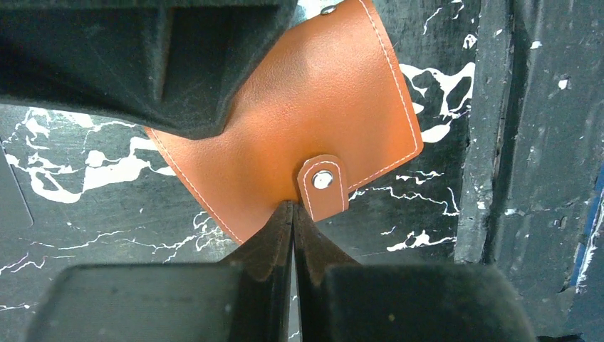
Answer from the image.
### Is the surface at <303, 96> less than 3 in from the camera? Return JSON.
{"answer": false}

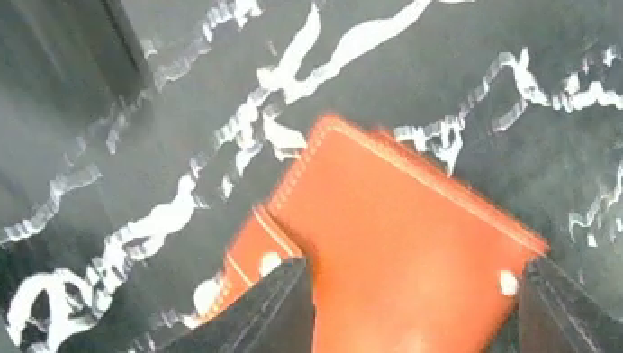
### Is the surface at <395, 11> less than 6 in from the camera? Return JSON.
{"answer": false}

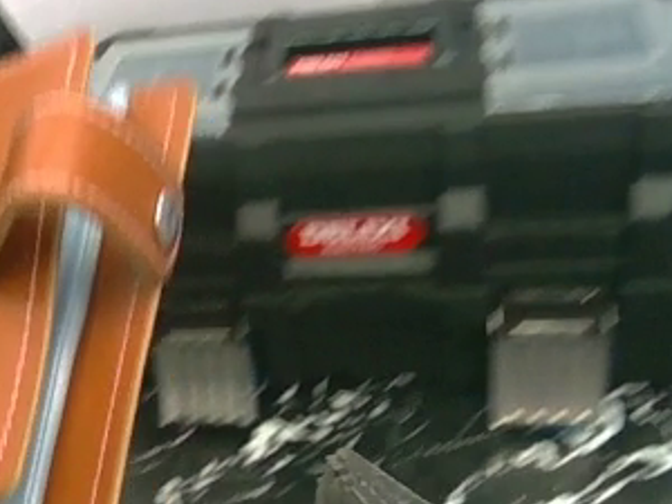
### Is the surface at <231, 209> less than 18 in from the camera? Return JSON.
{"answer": false}

